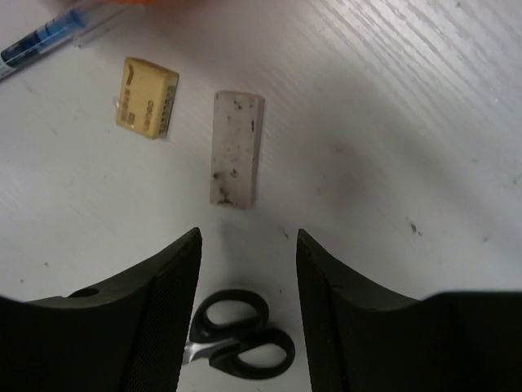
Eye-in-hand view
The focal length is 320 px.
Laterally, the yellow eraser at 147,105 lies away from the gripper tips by 5 cm left.
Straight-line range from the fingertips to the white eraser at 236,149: 4 cm.
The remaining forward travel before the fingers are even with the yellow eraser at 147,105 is 5 cm.
